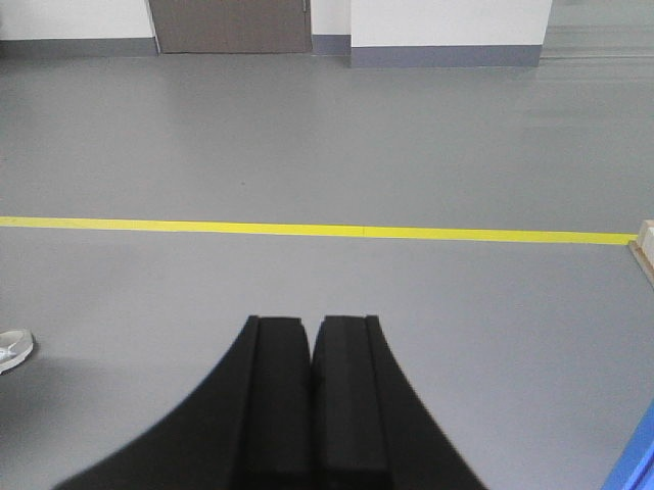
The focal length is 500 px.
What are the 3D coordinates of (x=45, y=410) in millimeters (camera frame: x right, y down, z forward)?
(-588, 412, 1123)

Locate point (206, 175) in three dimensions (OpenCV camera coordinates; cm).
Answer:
(-40.0, -18.0, 190.0)

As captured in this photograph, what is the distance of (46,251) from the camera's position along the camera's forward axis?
1580 mm

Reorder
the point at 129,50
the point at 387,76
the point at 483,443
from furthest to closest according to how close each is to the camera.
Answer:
the point at 129,50 > the point at 387,76 > the point at 483,443

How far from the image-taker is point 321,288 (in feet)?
4.516

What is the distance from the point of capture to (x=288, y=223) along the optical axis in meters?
1.631

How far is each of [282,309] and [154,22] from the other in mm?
2308

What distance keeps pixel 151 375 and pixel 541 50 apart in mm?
2367

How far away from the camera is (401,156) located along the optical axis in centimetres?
192.9

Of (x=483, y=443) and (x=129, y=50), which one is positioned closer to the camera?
(x=483, y=443)

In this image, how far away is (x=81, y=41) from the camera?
10.051 feet

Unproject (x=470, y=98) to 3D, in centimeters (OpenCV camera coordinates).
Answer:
(71.0, -56.7, 231.1)

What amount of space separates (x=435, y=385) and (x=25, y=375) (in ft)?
3.113

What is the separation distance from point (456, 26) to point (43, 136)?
6.574ft

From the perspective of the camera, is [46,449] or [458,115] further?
[458,115]

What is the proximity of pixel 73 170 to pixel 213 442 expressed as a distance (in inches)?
83.66

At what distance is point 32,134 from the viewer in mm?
2276

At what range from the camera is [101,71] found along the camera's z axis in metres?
2.879

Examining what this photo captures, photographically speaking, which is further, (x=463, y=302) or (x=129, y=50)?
(x=129, y=50)

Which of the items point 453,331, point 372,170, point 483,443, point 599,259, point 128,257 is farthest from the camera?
point 372,170

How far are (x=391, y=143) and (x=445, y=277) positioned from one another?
0.786 m

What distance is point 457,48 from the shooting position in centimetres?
258.5

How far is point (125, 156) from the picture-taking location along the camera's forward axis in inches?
80.82
